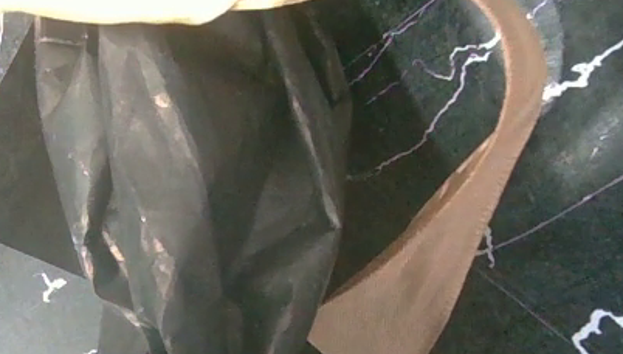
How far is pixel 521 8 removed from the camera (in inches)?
4.29

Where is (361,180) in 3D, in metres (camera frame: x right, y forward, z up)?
(0.009, 0.131, -0.001)

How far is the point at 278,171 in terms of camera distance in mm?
89

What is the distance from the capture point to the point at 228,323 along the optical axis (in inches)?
3.09

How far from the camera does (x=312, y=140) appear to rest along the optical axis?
0.092 metres

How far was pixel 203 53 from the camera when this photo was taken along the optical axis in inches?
3.52

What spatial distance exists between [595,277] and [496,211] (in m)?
0.018

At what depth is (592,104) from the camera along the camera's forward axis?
0.346ft

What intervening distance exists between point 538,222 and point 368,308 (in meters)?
0.031

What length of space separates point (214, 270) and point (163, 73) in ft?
0.085

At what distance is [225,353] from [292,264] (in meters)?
0.014

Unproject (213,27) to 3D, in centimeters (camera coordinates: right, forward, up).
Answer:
(-1.4, 9.3, 2.0)

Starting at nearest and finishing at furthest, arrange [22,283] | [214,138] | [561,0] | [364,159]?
[214,138]
[561,0]
[364,159]
[22,283]

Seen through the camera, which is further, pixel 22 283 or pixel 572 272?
pixel 22 283

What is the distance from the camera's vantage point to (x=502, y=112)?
113 millimetres

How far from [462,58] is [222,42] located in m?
0.044

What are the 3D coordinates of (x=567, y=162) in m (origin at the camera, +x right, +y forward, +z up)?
(0.040, 0.109, 0.002)

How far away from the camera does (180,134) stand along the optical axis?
8.2 centimetres

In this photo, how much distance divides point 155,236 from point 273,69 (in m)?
0.030

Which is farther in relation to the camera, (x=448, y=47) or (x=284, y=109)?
(x=448, y=47)

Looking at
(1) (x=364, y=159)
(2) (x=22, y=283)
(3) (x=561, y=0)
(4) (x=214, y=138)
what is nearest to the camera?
(4) (x=214, y=138)

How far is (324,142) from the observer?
0.304 ft
